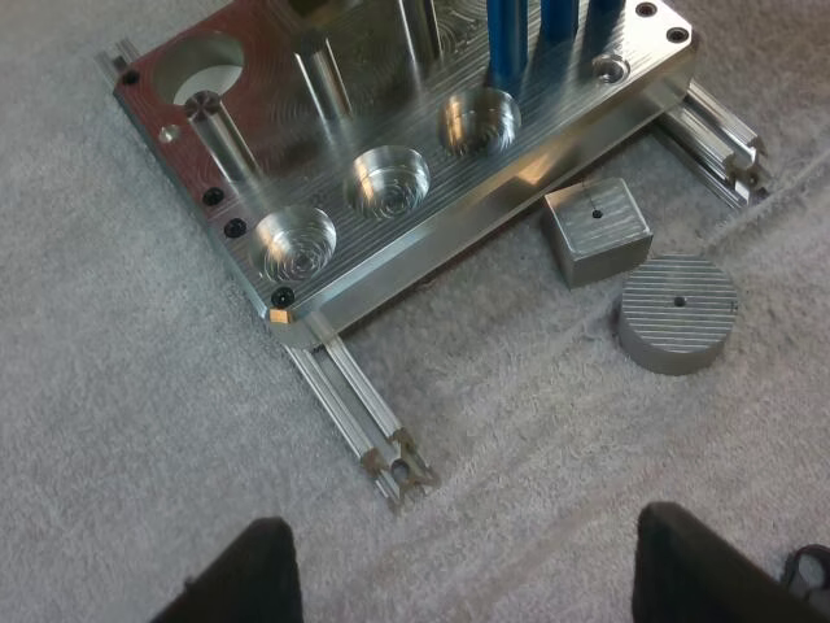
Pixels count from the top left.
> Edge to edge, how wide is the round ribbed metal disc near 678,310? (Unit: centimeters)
4.8 cm
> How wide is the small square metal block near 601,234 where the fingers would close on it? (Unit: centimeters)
4.4 cm
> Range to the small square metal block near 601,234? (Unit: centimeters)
37.1 cm
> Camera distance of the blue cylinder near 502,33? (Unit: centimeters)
36.0 cm
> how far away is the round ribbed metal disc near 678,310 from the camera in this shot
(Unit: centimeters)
35.1 cm
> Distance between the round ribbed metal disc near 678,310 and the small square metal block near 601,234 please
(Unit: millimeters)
51 mm
